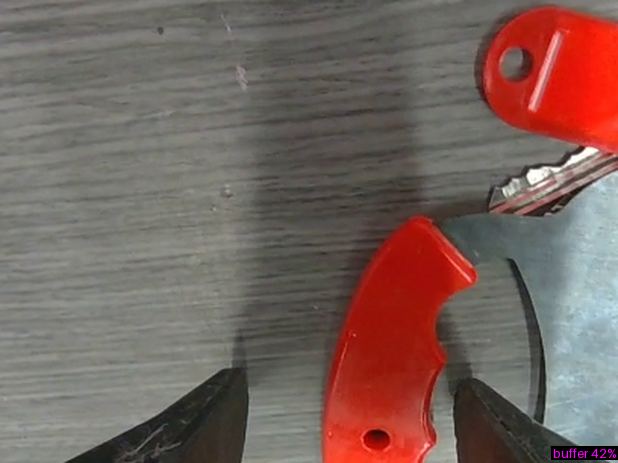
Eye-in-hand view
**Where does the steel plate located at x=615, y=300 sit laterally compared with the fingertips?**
Right: 2.4 inches.

